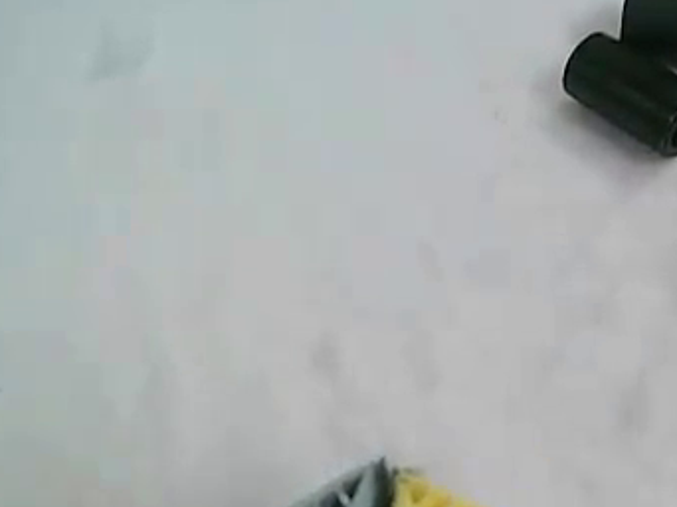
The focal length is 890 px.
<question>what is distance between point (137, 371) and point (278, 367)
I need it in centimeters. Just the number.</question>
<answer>3.7</answer>
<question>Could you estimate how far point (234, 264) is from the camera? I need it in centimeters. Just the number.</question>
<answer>23.5</answer>
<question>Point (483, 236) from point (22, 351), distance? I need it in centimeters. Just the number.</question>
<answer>12.3</answer>
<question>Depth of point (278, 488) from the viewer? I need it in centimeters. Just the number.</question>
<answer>20.2</answer>
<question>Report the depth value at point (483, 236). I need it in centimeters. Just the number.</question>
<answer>21.4</answer>
